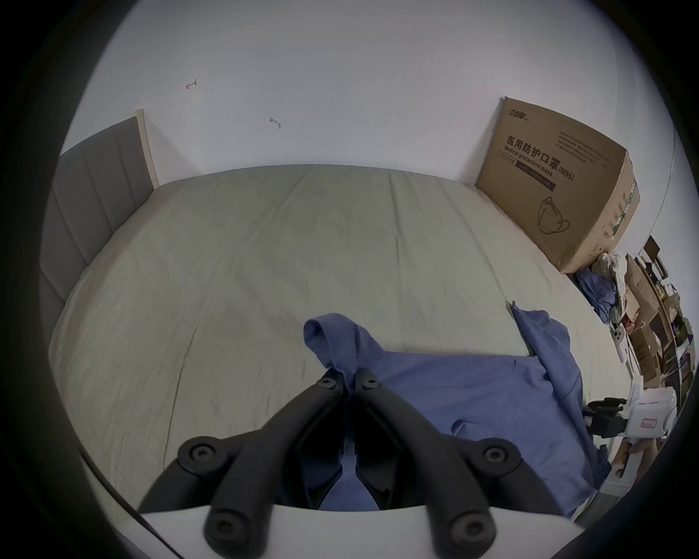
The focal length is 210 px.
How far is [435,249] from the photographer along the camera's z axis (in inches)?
15.50

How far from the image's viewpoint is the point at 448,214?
20.44 inches

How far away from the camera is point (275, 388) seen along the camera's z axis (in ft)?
0.641

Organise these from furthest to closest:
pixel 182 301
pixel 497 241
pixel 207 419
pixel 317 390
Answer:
pixel 497 241, pixel 182 301, pixel 207 419, pixel 317 390

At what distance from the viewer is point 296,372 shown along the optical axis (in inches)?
8.30

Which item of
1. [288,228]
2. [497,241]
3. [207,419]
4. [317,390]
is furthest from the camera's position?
[497,241]

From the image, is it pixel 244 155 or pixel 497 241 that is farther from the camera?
pixel 244 155

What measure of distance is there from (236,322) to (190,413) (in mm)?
133

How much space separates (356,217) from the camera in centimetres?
44.3

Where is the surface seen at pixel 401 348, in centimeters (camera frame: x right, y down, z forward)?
(6.5, 8.5, 24.5)

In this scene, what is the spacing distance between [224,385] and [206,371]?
0.031 metres

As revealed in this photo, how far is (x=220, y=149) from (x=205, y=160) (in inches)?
3.43

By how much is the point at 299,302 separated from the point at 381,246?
18.7 centimetres

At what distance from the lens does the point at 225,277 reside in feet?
0.951

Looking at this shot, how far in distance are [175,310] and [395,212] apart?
49.1 cm

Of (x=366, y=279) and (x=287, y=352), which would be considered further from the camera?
(x=366, y=279)

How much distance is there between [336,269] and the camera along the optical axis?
0.326 meters

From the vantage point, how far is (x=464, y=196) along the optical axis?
0.667 metres

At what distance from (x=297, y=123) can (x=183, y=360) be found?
0.779 meters

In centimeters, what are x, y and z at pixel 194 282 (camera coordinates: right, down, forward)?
(-25.3, 0.4, 27.5)

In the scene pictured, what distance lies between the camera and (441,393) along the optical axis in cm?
20.0

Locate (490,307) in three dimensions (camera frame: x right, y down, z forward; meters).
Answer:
(0.245, 0.048, 0.304)

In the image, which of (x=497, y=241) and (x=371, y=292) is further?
(x=497, y=241)
